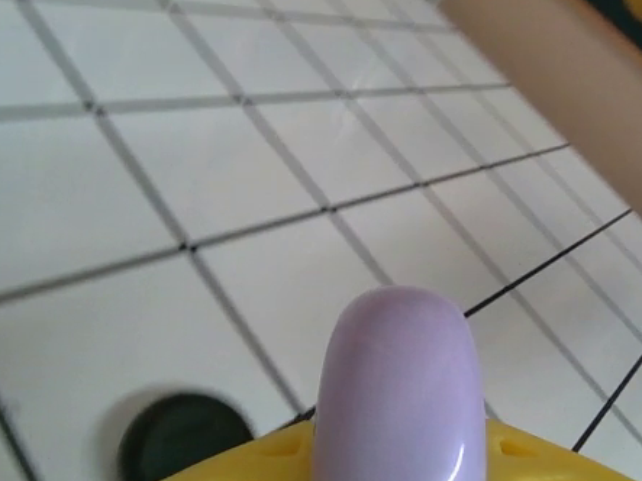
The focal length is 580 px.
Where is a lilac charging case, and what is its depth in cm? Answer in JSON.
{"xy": [397, 441], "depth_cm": 6.2}
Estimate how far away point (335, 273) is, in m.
0.324
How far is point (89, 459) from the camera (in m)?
0.200
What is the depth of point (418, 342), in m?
0.069
